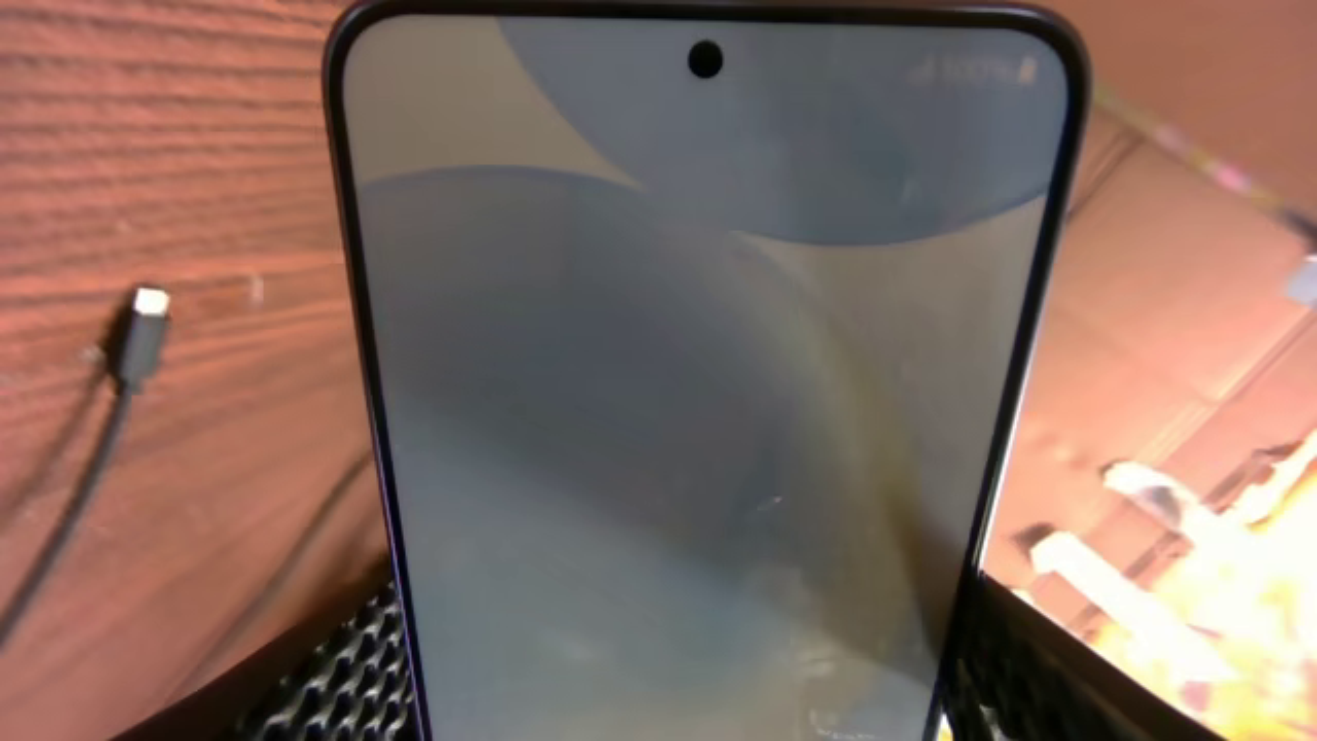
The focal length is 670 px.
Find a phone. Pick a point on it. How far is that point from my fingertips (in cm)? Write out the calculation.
Where the fingertips would meet: pixel (653, 608), depth: about 9.5 cm
Phone: pixel (706, 206), depth: about 7.3 cm
Ahead = object depth - fingertip depth = 7.3 - 9.5 = -2.2 cm
Right of the fingertips: about 0.6 cm
Down from the fingertips: about -5.2 cm
Straight-line distance = sqrt(ahead^2 + right^2 + down^2) = sqrt((-2.2)^2 + 0.6^2 + (-5.2)^2) = 5.7 cm
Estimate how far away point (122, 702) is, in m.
0.33
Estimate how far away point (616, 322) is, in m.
0.08
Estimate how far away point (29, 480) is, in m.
0.20
